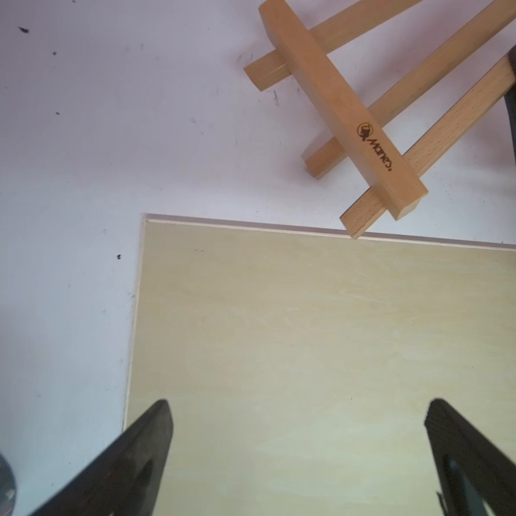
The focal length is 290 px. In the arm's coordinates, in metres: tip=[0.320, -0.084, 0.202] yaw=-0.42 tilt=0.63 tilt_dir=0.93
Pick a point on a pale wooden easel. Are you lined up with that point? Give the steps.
Pale wooden easel: pixel (420, 85)
Spot straight below the gripper: (268, 339)
Gap right in the image ≈ 0.118 m
Gap up in the image ≈ 0.200 m
Image right, in the arm's axes = (cos(yaw), sin(yaw)) = (cos(-0.42), sin(-0.42)) = (0.913, -0.408)
Image up, in the arm's axes = (-sin(yaw), cos(yaw)) = (0.408, 0.913)
Move = gap right × image right + gap up × image up = 0.118 × (0.913, -0.408) + 0.200 × (0.408, 0.913) = (0.189, 0.134) m
Goal = tip + move = (0.320, -0.084) + (0.189, 0.134) = (0.509, 0.050) m
Length of the move = √(0.189² + 0.134²) = 0.232 m
Lined up (within 0.02 m)? 0.232 ≥ 0.02, so no
